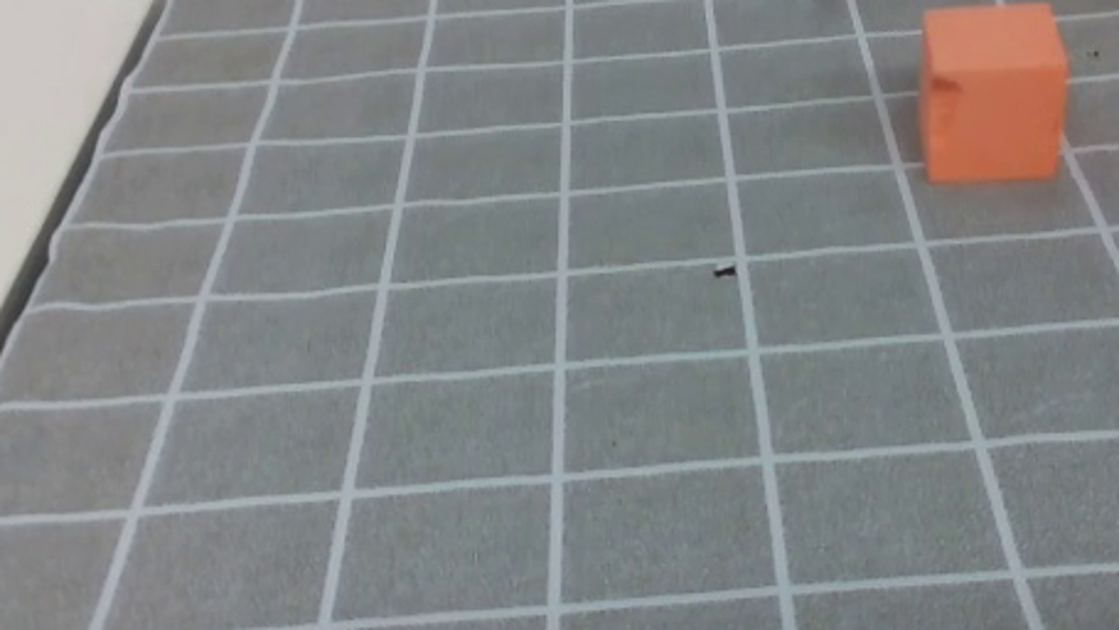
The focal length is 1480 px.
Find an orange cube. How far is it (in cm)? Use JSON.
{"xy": [997, 72], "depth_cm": 41.1}
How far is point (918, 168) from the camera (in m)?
0.443
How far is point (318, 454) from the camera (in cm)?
36.4
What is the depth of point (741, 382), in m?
0.372
